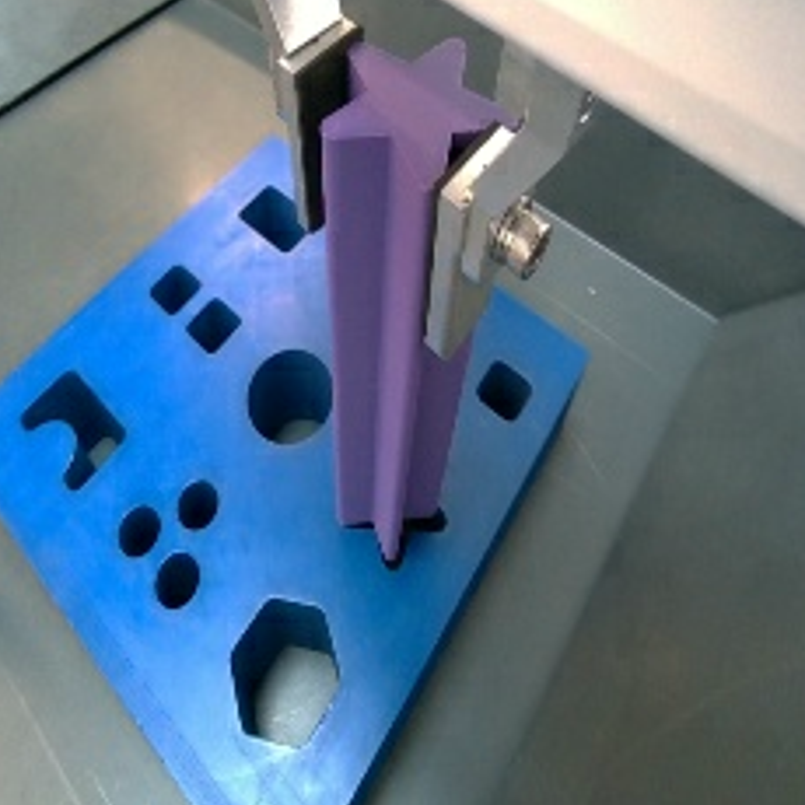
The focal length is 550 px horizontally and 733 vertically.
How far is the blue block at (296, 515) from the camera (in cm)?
25.6
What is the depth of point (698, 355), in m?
0.337
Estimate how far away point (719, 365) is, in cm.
31.1
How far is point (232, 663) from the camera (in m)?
0.213
